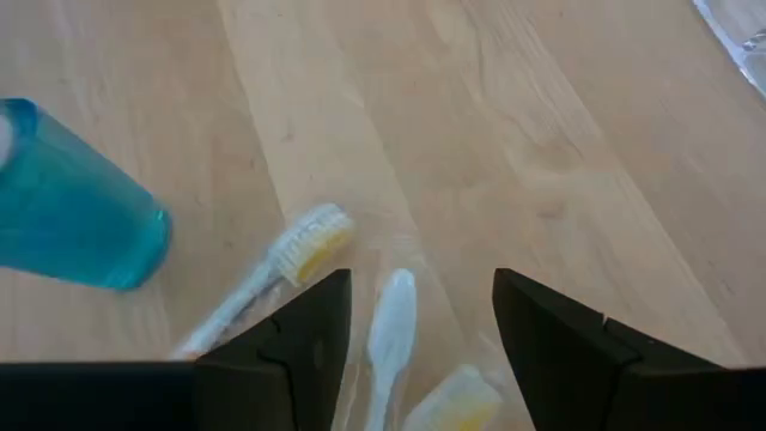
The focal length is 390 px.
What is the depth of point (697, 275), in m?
0.15
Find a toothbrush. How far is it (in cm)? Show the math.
Position in the image: (391, 333)
Edges: (367, 346), (411, 355)
Size in the image = sqrt((411 - 367)^2 + (355 - 346)^2) = 45 px
Actual size: about 1.5 cm
Distance = focal length * actual size / size in the image = 390 * 1.5 / 45 = 13.0 cm
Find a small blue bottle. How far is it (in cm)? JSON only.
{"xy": [84, 222], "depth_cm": 10.8}
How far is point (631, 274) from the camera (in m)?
0.15
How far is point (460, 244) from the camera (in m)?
0.15
